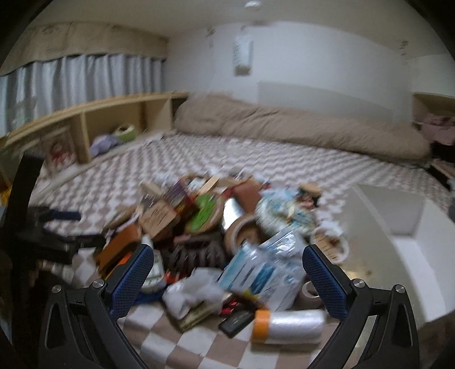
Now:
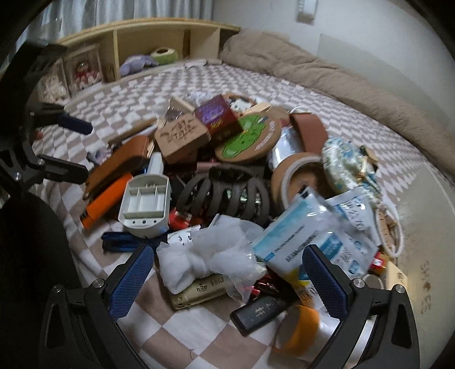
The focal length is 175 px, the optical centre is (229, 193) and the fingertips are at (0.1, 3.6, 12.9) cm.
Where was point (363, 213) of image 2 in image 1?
[292, 244]
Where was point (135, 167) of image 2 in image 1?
[133, 248]
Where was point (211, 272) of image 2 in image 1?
[198, 300]
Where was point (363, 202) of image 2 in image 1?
[291, 236]
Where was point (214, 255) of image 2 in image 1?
[198, 289]
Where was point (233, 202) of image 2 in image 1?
[202, 260]
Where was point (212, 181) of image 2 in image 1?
[187, 249]
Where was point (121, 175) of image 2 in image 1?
[125, 255]
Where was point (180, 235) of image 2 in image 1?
[175, 285]
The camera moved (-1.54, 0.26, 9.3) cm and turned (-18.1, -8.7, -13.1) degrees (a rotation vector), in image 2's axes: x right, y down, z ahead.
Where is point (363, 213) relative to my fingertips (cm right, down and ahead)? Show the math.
In image 1: (292, 244)
Lens distortion: too large to triangulate
Estimated depth ≈ 12.5 cm
Right of the camera ≈ 12.3 cm
Down from the camera ≈ 1.9 cm
From the fingertips = (right, down, depth) - fingertips = (12.3, 1.9, 12.5) - (0.1, 3.6, 12.9) = (12.2, -1.7, -0.4) cm
If I closed now, would that point be between the fingertips? no
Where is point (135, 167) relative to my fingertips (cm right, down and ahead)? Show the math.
In image 1: (133, 248)
Lens distortion: too large to triangulate
Estimated depth ≈ 15.6 cm
Right of the camera ≈ -9.4 cm
Down from the camera ≈ -2.6 cm
From the fingertips = (right, down, depth) - fingertips = (-9.4, -2.6, 15.6) - (0.1, 3.6, 12.9) = (-9.5, -6.2, 2.7) cm
If I closed now, would that point be between the fingertips? no
